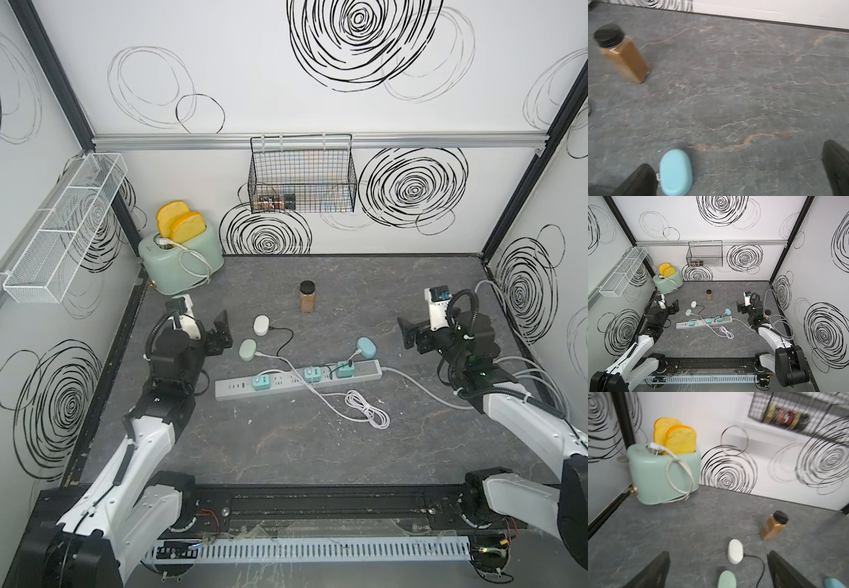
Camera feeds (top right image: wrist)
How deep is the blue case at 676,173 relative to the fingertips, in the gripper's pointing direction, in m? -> 0.104 m ahead.
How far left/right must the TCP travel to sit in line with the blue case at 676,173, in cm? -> 9.1 cm to the left, approximately.
